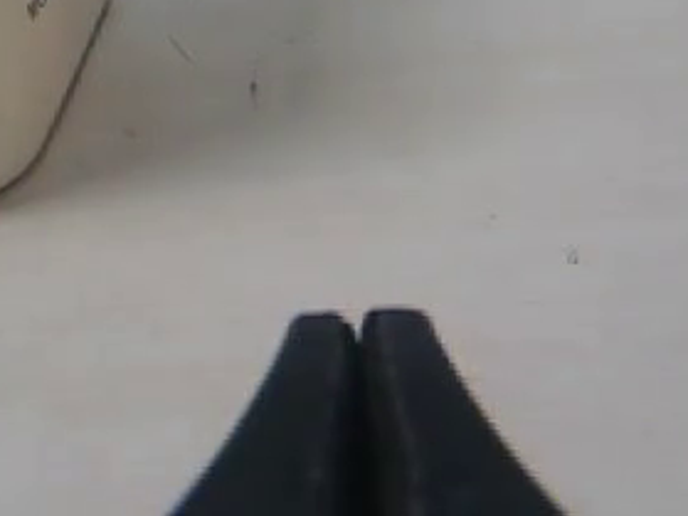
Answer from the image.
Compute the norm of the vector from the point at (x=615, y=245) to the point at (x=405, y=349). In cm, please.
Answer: 33.1 cm.
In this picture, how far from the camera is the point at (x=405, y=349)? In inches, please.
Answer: 4.3 in.
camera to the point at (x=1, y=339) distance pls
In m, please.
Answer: 0.432 m.
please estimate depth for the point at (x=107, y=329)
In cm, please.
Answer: 42.8 cm.
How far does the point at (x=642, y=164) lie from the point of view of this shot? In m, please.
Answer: 0.461 m.
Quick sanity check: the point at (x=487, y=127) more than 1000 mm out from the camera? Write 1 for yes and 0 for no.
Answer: 0
